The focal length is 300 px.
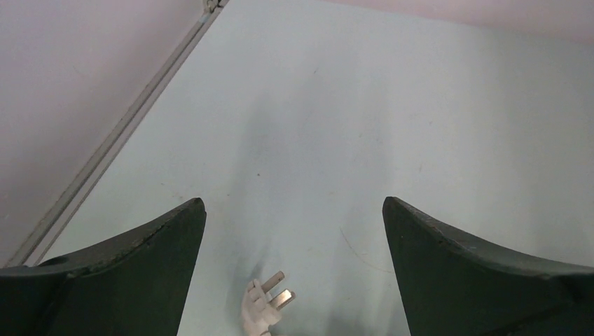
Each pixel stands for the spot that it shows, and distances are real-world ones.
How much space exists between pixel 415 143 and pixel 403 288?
22.6 centimetres

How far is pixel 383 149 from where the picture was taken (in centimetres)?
31.3

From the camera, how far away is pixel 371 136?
322 millimetres

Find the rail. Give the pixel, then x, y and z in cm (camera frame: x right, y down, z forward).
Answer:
(113,140), at (-20.9, -3.2, 33.5)

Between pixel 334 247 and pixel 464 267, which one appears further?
pixel 334 247

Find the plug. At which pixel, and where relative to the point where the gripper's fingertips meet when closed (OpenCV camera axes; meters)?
(263,306), offset (-0.022, 0.075, 0.052)

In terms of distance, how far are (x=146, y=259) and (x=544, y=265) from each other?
0.341ft

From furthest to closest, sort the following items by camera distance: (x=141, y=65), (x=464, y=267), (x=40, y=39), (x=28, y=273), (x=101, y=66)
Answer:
(x=141, y=65), (x=101, y=66), (x=40, y=39), (x=464, y=267), (x=28, y=273)

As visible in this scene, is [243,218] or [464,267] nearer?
[464,267]

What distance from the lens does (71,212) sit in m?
0.27

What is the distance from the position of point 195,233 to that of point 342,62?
1.057 ft

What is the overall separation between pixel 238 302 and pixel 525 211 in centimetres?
27.0

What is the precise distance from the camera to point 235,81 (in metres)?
0.36

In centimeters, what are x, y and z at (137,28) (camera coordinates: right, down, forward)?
(-19.3, -16.8, 35.7)

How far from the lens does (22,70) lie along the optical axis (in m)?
0.24

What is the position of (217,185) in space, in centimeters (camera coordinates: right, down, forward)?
(-7.7, 1.5, 28.2)

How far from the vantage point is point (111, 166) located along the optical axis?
0.29 metres

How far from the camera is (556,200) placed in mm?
287

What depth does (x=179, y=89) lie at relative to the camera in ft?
1.15
